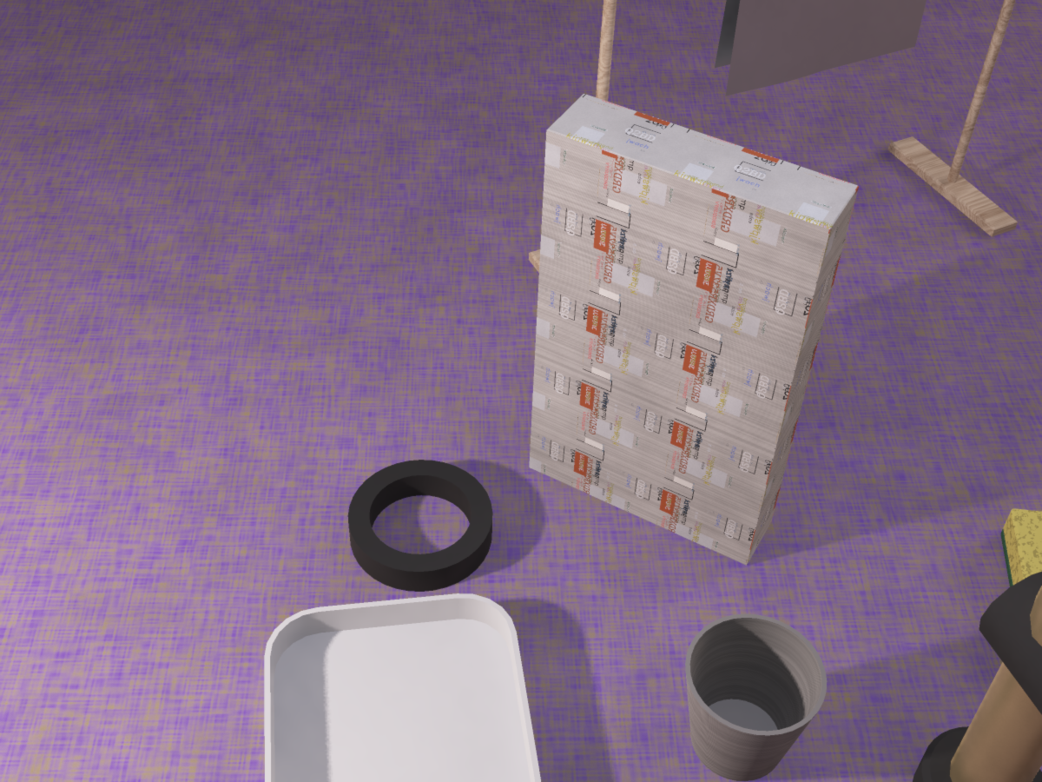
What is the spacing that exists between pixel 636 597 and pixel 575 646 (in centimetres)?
6.4

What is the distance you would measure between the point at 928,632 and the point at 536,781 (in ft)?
1.041

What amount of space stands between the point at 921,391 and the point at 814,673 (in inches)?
14.65

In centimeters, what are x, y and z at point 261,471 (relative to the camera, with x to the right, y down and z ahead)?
(-20.5, 6.3, 103.4)

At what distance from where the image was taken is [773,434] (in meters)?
0.882

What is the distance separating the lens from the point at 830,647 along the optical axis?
0.933m

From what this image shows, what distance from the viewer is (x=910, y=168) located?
1348 millimetres

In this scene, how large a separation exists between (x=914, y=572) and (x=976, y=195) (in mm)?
483

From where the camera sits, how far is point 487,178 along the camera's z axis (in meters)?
1.316

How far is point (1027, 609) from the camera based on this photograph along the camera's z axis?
71.2cm

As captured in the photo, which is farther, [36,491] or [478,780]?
[36,491]

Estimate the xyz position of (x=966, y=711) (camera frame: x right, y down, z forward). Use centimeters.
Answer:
(30.6, 22.0, 90.0)

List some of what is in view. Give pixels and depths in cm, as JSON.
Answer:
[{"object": "cup", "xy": [750, 693], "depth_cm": 89.0}]

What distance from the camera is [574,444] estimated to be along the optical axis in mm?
997

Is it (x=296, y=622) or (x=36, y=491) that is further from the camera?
(x=36, y=491)

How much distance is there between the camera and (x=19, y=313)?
1155 mm

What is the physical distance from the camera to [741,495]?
3.072 ft

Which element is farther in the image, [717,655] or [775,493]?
[775,493]
